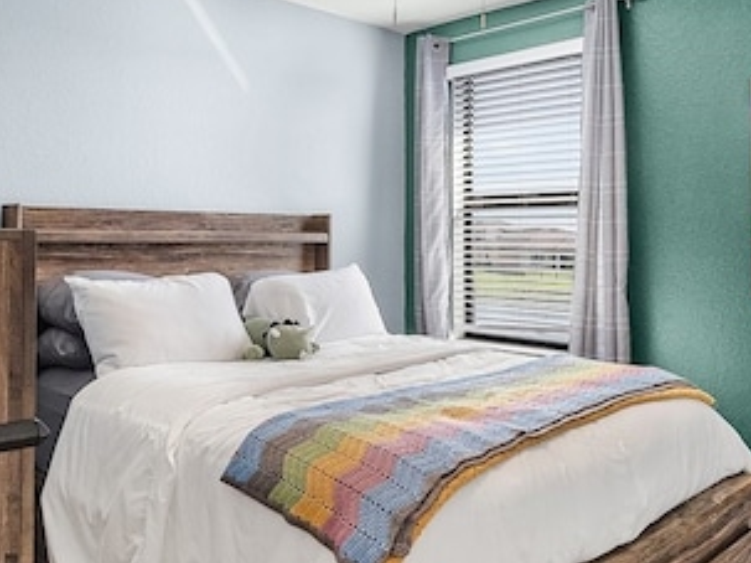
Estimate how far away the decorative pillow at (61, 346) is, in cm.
302.9
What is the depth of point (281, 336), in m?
3.065
